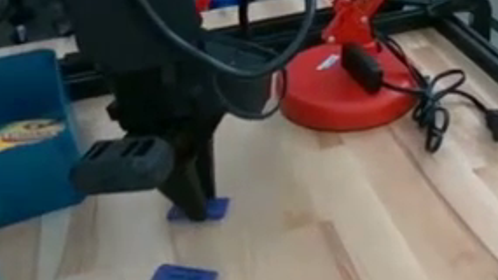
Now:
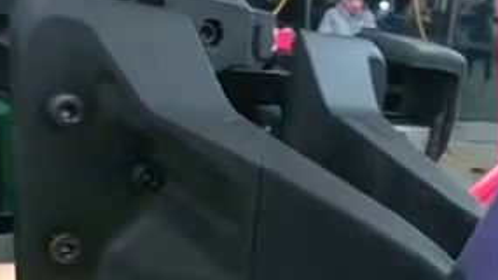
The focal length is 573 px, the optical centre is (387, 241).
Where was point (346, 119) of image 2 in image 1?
out of view
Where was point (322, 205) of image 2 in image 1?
moved
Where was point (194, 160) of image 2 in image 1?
out of view
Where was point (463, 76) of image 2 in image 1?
out of view
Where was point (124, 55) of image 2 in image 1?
out of view
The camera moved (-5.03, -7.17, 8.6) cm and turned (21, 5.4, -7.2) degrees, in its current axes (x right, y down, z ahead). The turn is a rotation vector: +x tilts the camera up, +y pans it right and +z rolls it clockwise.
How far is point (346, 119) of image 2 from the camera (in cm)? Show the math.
Match in image 1: out of view, so can't triangulate
Depth by eye ~ 12.1 cm
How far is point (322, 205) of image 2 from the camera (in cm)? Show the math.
Match in image 1: it moved, so can't triangulate
Depth by eye ~ 8.5 cm
